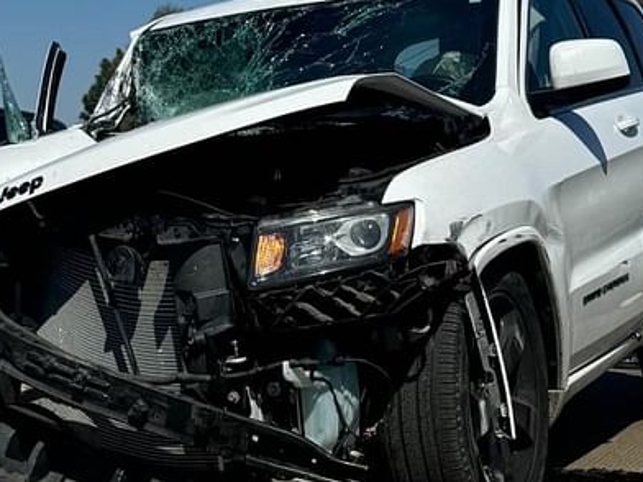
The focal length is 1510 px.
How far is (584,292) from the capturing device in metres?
4.91

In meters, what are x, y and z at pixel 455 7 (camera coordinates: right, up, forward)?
(0.47, 0.81, 5.27)

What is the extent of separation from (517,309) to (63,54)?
7.78ft

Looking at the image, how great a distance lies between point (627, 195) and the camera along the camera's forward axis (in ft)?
18.0

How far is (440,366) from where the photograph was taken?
12.9 feet

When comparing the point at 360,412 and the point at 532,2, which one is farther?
the point at 532,2

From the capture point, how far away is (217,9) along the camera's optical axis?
19.2 ft

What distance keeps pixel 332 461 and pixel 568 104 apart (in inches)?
75.1

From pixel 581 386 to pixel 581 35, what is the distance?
1577 millimetres

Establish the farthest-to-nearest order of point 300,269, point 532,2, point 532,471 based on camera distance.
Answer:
point 532,2 → point 532,471 → point 300,269

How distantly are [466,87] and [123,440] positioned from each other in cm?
170

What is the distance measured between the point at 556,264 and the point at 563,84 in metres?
0.61

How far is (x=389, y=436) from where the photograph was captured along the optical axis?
3.98 metres

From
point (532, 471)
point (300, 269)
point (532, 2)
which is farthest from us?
point (532, 2)

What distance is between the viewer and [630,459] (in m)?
5.64

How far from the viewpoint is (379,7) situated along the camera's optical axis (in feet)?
17.8

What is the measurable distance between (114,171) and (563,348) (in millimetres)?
1597

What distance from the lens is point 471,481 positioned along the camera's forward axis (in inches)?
158

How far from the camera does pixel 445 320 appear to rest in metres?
3.95

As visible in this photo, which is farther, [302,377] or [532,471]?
[532,471]

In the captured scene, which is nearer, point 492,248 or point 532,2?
point 492,248

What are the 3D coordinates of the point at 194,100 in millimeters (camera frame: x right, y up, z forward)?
(-456, 503, 5416)

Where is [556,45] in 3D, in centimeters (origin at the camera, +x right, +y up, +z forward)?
(77, 64, 495)
